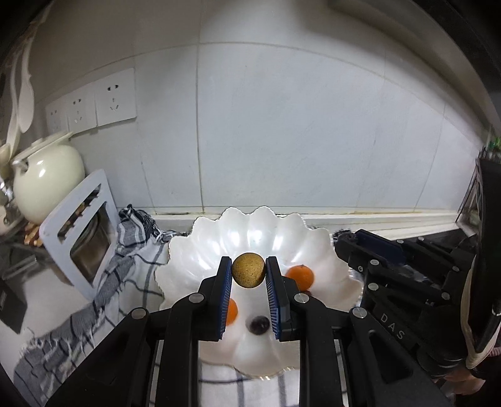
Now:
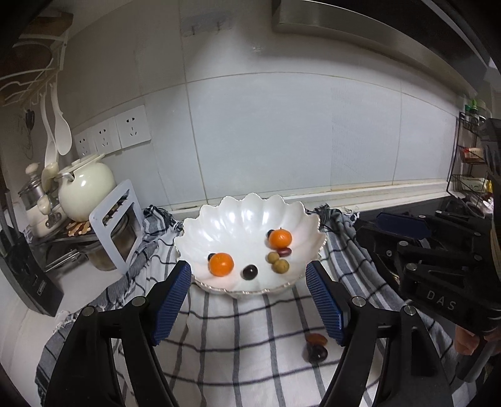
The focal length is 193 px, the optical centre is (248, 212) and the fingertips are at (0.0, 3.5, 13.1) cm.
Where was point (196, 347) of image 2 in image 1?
out of view
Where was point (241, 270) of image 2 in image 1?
[247, 321]
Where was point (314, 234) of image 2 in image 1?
[344, 279]
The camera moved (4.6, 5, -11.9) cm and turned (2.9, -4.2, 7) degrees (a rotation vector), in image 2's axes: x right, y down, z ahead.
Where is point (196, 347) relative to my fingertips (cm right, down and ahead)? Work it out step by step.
Match in image 1: out of view, so can't triangulate
Depth by eye ≈ 23.1 cm
Right of the camera ≈ -7.9 cm
Down from the camera ≈ 20.4 cm
From the fingertips = (right, down, depth) - fingertips = (-7.9, 20.4, 23.1) - (0.0, 3.5, 13.1) = (-7.9, 16.9, 10.0) cm
Is that point where the fingertips would close? no
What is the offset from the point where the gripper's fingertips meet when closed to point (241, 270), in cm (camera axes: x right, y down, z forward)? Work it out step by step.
Match in image 1: (247, 321)
Lens distortion: too large to triangulate
Depth by eye ≈ 35.4 cm
Right of the camera ≈ -1.3 cm
Down from the camera ≈ 11.1 cm
From the fingertips = (right, down, depth) - fingertips = (-1.3, 11.1, 35.4) - (0.0, 3.5, 13.1) = (-1.3, 7.6, 22.3) cm
Is that point where the fingertips would close? no
